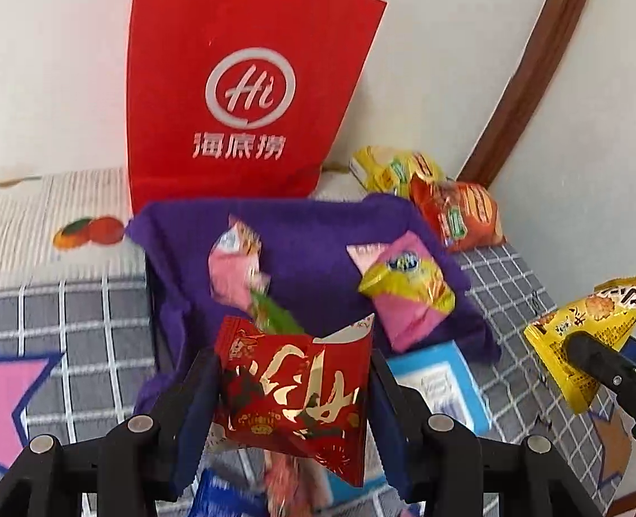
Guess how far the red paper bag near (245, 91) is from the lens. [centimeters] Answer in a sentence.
The depth of the red paper bag near (245, 91) is 28.4 cm.
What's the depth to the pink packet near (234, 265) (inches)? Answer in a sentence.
The pink packet near (234, 265) is at a depth of 11.2 in.
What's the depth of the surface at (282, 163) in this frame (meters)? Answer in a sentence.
Looking through the camera, the surface at (282, 163) is about 0.369 m away.
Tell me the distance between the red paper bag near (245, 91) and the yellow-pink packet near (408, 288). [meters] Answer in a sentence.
The yellow-pink packet near (408, 288) lies at a distance from the red paper bag near (245, 91) of about 0.244 m.
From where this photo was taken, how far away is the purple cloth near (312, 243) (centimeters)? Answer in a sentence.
The purple cloth near (312, 243) appears at a camera distance of 39.0 cm.
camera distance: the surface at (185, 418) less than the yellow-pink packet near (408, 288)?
yes
